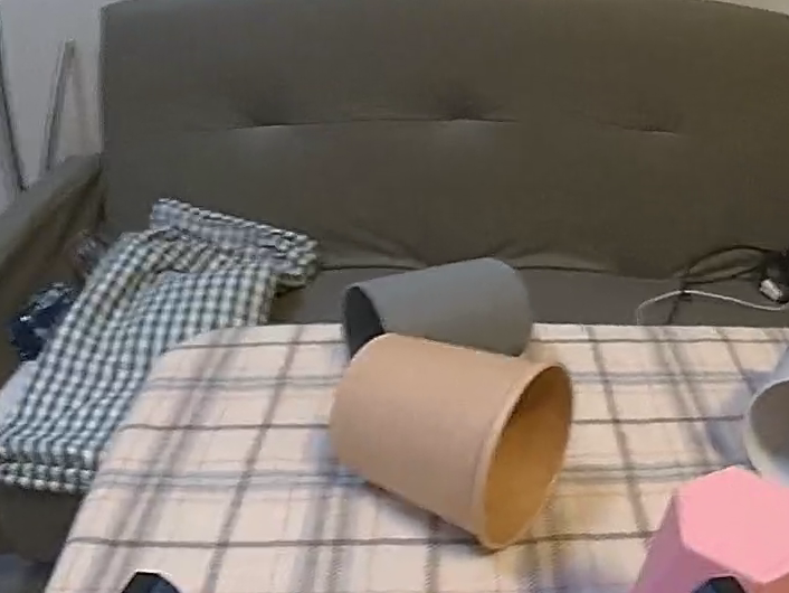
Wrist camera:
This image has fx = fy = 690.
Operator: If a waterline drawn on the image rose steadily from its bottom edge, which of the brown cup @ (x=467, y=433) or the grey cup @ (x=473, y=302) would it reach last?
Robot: The grey cup
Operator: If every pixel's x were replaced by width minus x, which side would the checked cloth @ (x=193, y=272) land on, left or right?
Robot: Right
